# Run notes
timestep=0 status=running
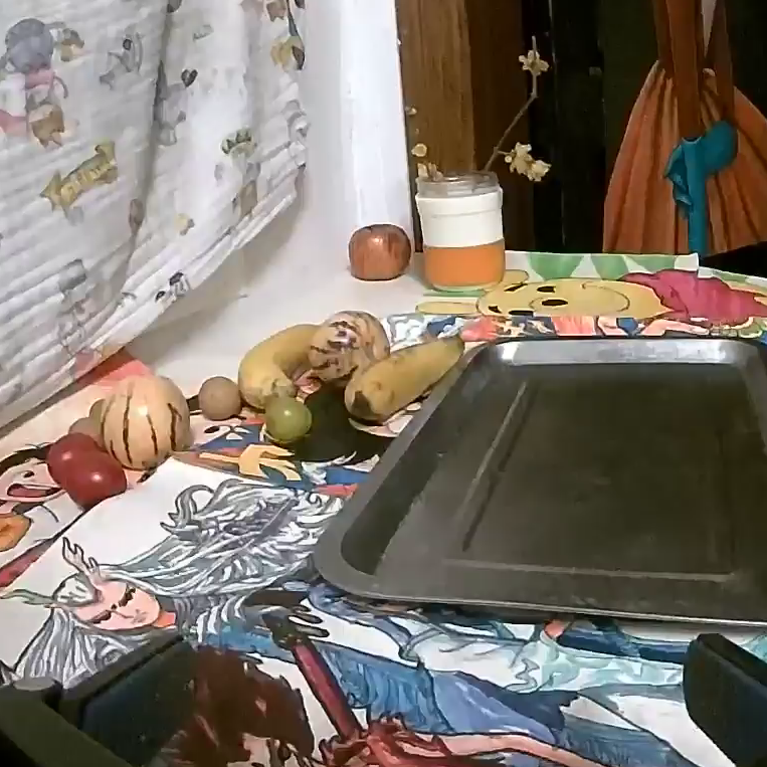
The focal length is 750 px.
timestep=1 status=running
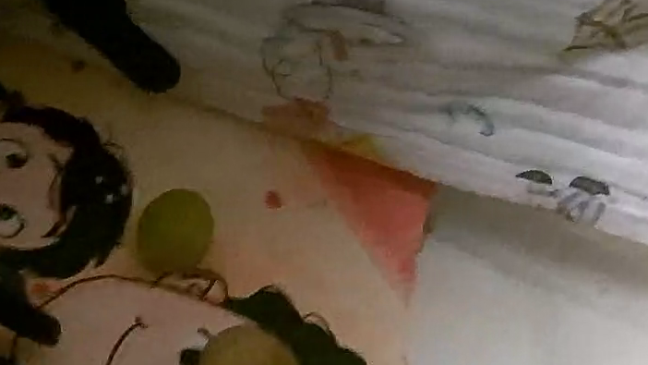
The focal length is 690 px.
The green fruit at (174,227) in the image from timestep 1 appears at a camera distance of 24 cm.
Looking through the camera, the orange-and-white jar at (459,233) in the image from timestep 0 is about 68 cm away.
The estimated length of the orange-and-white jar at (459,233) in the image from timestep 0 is 11 cm.
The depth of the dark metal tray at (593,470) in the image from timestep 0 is 36 cm.
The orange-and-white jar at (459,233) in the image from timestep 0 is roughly 8 cm across.
